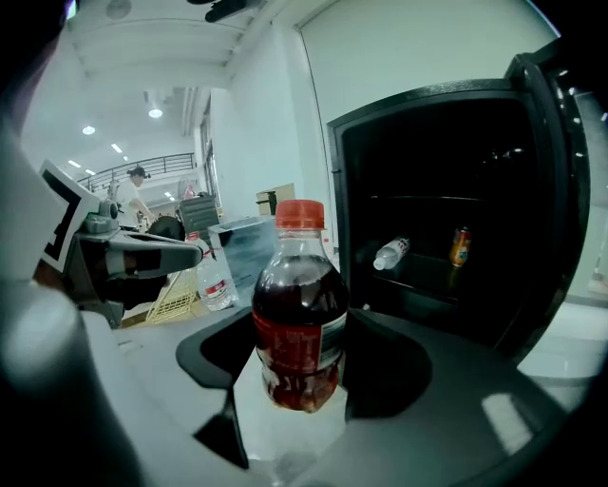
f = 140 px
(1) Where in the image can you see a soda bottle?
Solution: <298, 313>
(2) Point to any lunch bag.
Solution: No lunch bag in view
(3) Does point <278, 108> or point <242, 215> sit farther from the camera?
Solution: Point <242, 215>
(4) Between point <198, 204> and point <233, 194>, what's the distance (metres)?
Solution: 0.54 metres
